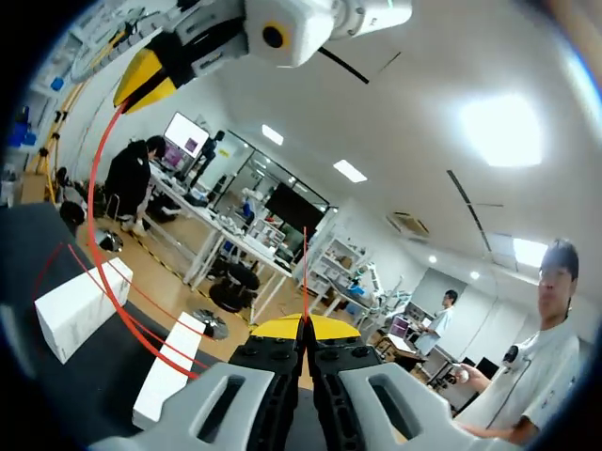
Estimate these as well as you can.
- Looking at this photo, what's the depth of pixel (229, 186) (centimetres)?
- Pixel (229, 186) sits about 504.8cm away.
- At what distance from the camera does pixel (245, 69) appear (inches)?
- It's 86.8in away.
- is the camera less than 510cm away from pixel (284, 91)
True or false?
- True
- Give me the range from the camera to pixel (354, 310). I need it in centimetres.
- Around 516.3cm.
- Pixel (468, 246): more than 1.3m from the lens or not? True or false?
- True
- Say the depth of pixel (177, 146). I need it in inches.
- Its depth is about 74.8in.
